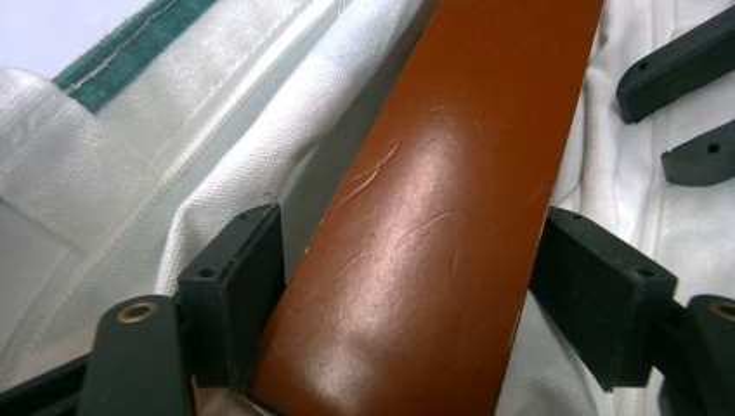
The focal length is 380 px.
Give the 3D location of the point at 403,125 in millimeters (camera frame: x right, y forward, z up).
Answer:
(9, 96, 21)

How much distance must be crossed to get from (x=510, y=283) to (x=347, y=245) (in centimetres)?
3.2

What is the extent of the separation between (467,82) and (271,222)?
0.064 m

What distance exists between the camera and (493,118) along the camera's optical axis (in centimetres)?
9.8

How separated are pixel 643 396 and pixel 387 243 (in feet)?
0.236

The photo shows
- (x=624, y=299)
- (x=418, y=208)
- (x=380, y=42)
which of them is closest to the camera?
(x=624, y=299)

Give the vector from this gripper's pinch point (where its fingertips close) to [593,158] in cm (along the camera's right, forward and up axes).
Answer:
(7.1, 2.2, 2.0)

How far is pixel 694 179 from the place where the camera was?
0.120 m

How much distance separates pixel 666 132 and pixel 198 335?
17.0 centimetres

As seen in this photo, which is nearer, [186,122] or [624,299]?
[624,299]

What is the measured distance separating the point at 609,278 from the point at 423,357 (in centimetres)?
3.7

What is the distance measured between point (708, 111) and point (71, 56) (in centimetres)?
29.2

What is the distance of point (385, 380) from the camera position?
0.064m

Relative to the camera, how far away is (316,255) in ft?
0.241

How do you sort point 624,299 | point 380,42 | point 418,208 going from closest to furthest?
point 624,299 < point 418,208 < point 380,42

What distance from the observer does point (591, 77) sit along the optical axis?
0.151 m

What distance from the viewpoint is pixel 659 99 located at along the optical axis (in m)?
0.136

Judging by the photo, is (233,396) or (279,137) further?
(279,137)

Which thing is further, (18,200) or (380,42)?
(380,42)

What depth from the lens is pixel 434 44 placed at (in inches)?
4.13

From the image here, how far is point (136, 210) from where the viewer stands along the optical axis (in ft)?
0.300

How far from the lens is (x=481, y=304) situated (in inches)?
2.91

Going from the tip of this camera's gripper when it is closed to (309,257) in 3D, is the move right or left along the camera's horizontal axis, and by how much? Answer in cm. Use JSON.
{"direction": "left", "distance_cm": 2.1}

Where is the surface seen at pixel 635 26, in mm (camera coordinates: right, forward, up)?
(115, 160, 78)

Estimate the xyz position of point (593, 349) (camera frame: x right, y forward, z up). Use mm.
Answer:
(44, 73, -28)

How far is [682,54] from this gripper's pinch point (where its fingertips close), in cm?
10.7

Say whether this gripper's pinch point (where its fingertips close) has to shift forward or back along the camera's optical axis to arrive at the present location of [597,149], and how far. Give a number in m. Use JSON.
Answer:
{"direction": "forward", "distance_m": 0.023}
